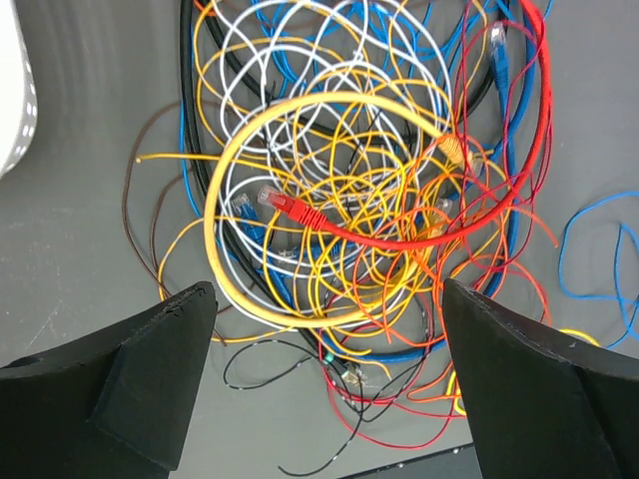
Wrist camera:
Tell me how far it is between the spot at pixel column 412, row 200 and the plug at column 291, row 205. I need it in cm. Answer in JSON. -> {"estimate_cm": 9.8}
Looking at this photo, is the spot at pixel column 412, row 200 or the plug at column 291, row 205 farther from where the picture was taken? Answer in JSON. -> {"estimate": "spot at pixel column 412, row 200"}
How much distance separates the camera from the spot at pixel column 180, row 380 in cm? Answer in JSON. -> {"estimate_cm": 11.4}
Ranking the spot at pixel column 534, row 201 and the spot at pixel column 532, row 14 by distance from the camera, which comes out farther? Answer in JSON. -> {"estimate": "spot at pixel column 534, row 201"}
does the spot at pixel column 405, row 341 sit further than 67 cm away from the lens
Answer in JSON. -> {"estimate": false}
